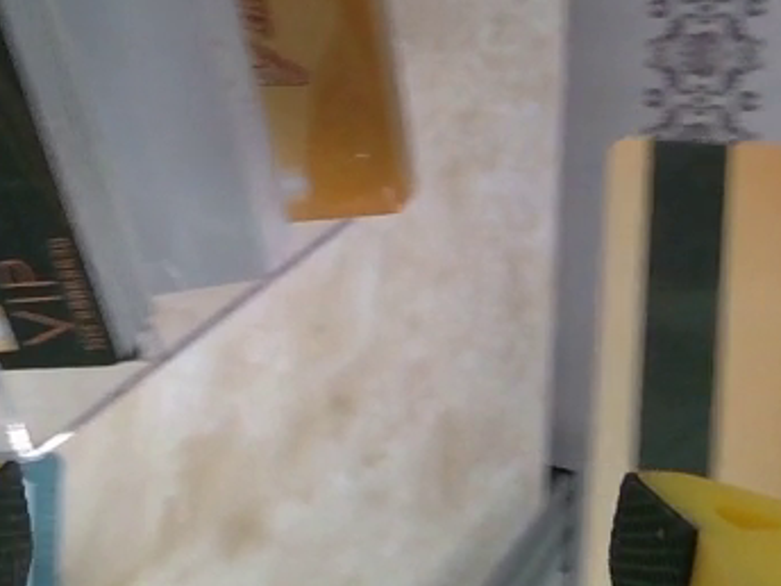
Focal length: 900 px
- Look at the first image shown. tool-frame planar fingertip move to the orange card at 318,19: left 0.00 m / up 0.02 m
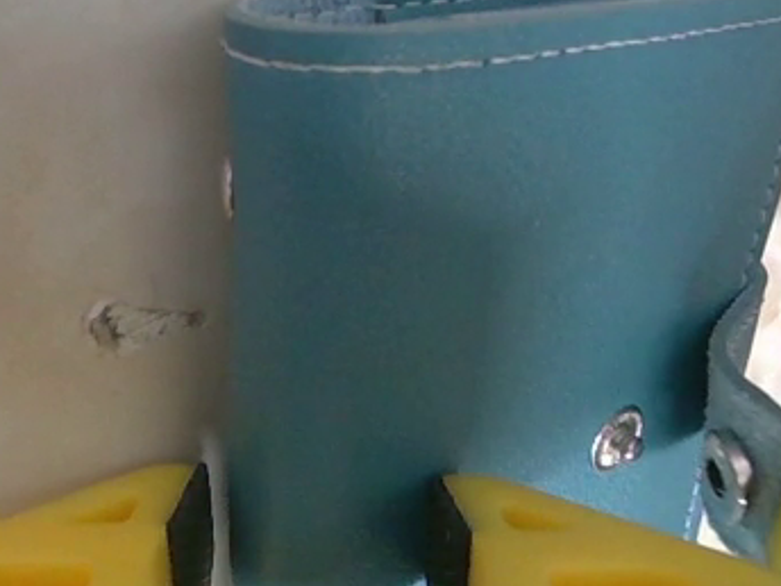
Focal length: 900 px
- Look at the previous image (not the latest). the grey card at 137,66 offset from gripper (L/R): left 0.04 m
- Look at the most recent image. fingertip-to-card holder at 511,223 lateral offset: right 0.02 m
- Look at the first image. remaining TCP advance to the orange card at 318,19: 0.12 m
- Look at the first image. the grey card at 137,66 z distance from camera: 0.17 m
